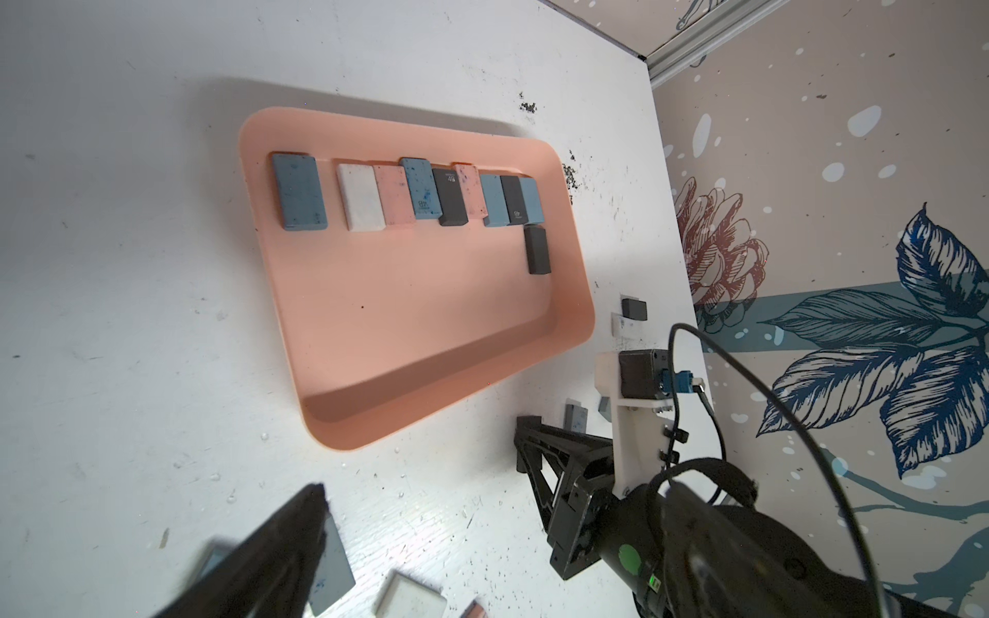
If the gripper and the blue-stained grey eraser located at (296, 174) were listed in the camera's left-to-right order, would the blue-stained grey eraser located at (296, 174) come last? no
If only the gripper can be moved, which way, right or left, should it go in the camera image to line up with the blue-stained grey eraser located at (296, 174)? left
